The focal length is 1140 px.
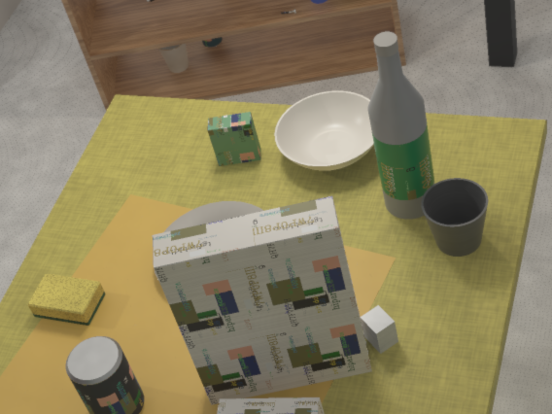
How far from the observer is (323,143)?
1.77 metres

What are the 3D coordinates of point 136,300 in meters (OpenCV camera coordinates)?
(-0.200, 0.134, 1.630)

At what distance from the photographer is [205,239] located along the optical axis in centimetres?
129.6

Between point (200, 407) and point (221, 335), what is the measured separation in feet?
0.49

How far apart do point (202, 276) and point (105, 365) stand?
21.1cm

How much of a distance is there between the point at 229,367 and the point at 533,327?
94.5 cm

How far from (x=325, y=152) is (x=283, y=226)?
489 millimetres

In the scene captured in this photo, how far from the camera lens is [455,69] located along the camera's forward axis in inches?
108.00

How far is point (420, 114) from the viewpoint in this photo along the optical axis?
4.953ft

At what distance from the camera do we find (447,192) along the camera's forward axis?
157.8 centimetres

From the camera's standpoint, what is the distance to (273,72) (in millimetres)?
2848

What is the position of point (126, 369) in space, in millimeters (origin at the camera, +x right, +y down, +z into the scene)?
(-189, 206, 1442)

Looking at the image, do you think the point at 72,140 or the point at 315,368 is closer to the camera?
the point at 315,368

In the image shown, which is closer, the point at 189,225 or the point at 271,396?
the point at 271,396

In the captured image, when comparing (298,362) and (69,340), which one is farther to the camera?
(69,340)

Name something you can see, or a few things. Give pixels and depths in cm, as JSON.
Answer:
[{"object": "can", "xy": [105, 382], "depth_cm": 141.3}, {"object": "box", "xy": [264, 299], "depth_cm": 134.3}, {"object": "sponge", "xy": [66, 299], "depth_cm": 161.8}]

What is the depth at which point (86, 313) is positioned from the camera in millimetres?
1604

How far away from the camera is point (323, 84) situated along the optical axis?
2801 millimetres
